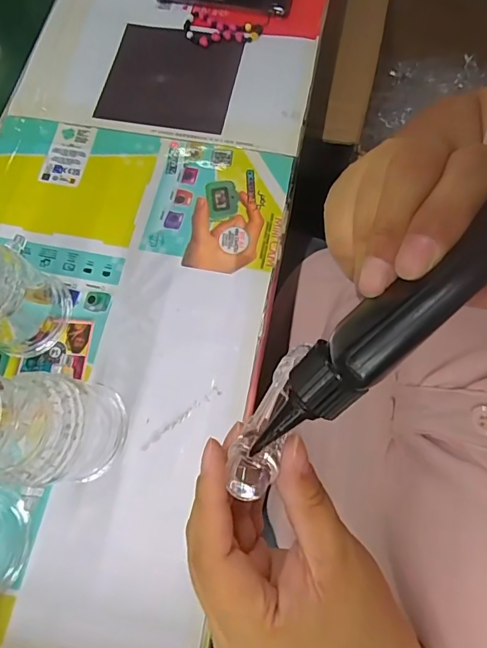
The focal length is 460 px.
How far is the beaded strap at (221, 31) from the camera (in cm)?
54.5
